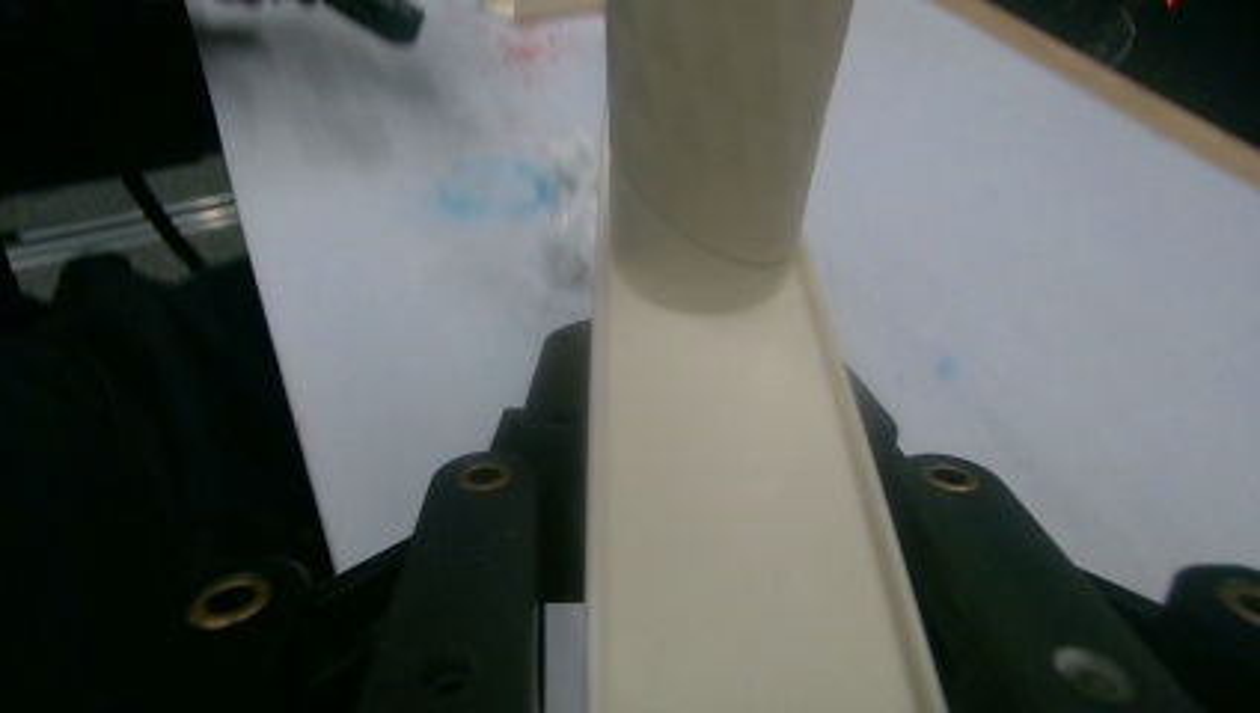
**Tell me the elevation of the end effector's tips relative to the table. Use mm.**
99 mm.

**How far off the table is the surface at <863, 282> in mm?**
0 mm.

